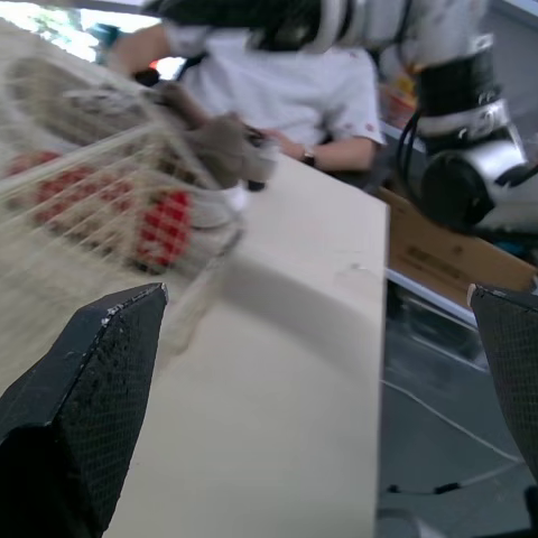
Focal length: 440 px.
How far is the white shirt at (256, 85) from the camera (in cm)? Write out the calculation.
Actual size ≈ 46.2 cm
Endpoints: (186, 74), (377, 104)
Size in pixels = √((377 − 186)² + (104 − 74)²) = 193 px
Distance = focal length × actual size ÷ size in pixels = 440 × 46.2 ÷ 193 = 105.3 cm
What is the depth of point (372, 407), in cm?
34.8
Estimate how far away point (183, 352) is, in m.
0.313
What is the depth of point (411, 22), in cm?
32.2
